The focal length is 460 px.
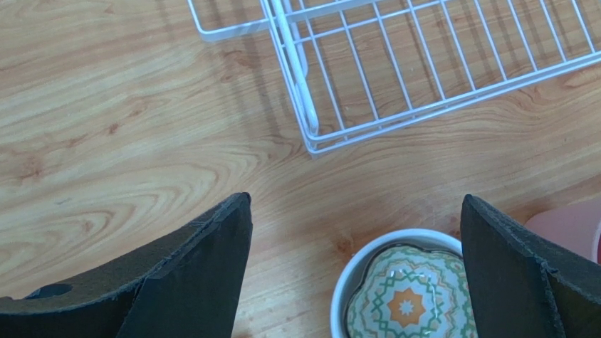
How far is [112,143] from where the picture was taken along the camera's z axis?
15.21 inches

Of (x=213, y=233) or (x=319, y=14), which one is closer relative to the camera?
(x=213, y=233)

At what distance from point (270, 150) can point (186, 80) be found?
0.296 ft

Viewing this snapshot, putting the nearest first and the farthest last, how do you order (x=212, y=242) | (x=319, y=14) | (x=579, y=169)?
(x=212, y=242) < (x=319, y=14) < (x=579, y=169)

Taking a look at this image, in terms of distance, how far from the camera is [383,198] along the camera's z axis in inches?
14.80

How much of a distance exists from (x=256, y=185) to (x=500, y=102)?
0.720 feet

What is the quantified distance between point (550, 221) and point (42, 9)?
17.13 inches

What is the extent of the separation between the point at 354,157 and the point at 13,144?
0.881 feet

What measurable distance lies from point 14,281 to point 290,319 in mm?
209

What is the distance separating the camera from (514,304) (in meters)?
0.093

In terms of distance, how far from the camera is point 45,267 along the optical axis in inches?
14.89

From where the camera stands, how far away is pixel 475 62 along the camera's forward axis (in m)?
0.384

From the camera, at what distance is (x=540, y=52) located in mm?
382

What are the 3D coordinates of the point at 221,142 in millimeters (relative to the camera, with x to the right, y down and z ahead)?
(-63, -22, 384)

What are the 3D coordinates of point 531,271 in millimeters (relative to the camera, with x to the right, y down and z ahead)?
(44, 20, 84)

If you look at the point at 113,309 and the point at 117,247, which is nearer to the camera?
the point at 113,309

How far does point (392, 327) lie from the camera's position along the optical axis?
349 millimetres

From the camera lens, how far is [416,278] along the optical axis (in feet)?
1.155

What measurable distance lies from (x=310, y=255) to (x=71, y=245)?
18.3 cm

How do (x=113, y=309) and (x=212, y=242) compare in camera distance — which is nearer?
(x=113, y=309)

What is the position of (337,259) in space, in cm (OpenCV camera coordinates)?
(3.0, 7.2, 37.2)

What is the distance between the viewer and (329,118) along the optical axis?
382 mm

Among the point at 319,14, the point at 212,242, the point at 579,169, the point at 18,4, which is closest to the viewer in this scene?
the point at 212,242
